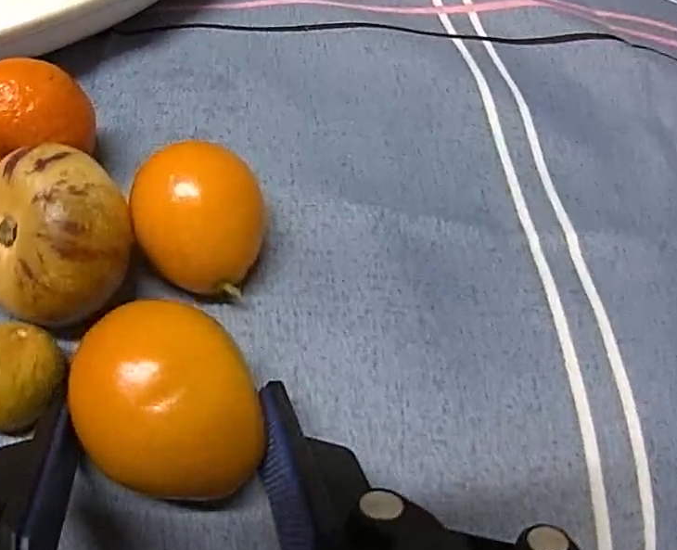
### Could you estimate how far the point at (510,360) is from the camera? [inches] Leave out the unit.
5.7

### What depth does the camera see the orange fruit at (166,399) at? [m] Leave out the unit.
0.094

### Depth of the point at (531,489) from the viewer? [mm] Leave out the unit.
123

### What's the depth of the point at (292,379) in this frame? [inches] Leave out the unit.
5.3

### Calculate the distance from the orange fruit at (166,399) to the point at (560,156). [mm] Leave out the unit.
156

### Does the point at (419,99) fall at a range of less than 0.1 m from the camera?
no

